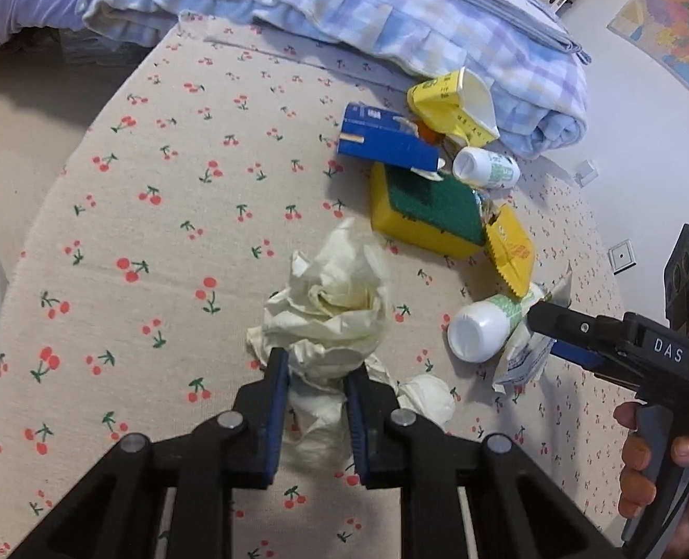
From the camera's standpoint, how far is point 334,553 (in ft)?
0.384

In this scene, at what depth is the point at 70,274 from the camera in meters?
0.114

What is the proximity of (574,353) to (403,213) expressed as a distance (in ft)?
0.577

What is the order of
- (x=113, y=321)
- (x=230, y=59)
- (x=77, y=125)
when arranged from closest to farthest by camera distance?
1. (x=113, y=321)
2. (x=230, y=59)
3. (x=77, y=125)

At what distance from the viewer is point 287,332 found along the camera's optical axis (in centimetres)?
11.6

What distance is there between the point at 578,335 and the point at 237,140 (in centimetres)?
24.1

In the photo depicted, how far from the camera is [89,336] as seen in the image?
0.110 metres

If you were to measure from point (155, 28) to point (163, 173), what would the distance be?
36.9 cm

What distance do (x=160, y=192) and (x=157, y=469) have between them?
0.146 metres

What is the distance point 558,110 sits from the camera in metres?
0.272

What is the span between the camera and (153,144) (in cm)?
16.2

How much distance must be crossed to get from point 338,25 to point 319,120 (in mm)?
122

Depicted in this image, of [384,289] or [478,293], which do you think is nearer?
[384,289]

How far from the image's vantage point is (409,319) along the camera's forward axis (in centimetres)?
19.5

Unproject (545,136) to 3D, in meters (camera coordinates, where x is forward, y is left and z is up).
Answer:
(0.315, -0.257, 0.177)

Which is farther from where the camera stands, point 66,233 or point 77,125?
point 77,125

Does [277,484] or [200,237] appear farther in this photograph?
[200,237]

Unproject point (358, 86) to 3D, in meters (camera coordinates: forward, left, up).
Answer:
(0.290, -0.018, 0.200)

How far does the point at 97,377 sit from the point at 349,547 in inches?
5.82

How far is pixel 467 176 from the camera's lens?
0.890 ft

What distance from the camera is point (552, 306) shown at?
0.160 m

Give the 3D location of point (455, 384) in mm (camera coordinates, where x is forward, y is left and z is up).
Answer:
(192, -73, -68)

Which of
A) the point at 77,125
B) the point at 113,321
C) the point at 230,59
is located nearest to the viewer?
the point at 113,321
